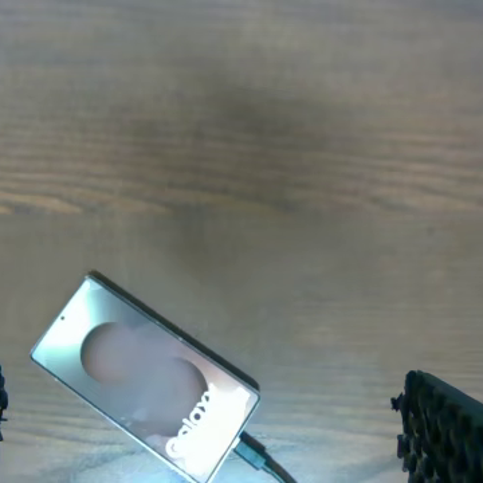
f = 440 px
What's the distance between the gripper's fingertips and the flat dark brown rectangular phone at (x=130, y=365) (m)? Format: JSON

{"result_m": 0.244}

